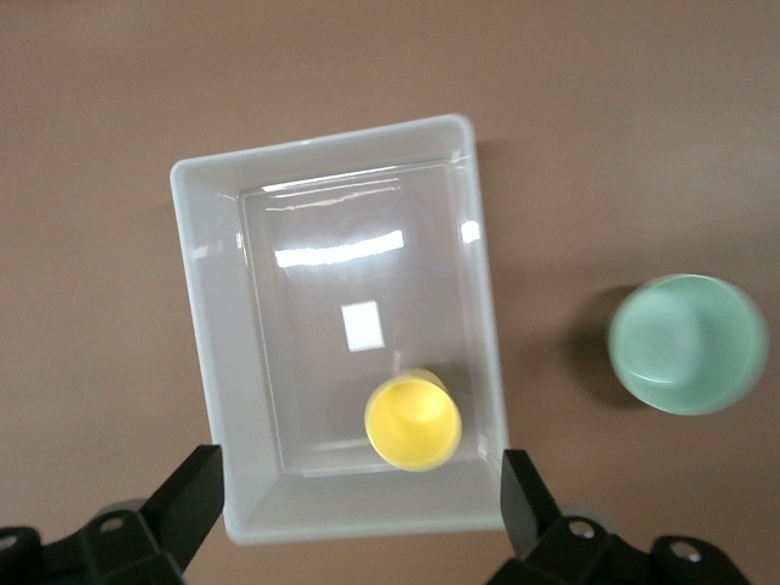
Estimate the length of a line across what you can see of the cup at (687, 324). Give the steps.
Real span ≈ 12.1 cm
Opposite edges: (687, 274), (687, 414)
Span in pixels = 414 − 274 = 140 px
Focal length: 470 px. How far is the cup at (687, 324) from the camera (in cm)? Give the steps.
Depth = focal length × real span / span in pixels = 470 × 12.1 / 140 = 40.6 cm
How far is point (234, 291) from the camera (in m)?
0.455
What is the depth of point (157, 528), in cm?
11.3
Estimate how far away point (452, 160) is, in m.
0.446
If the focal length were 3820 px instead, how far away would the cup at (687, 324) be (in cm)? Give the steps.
Depth = focal length × real span / span in pixels = 3820 × 12.1 / 140 = 330.2 cm
